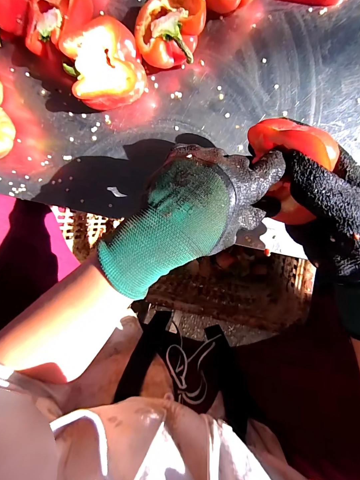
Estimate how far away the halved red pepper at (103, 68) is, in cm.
32.4
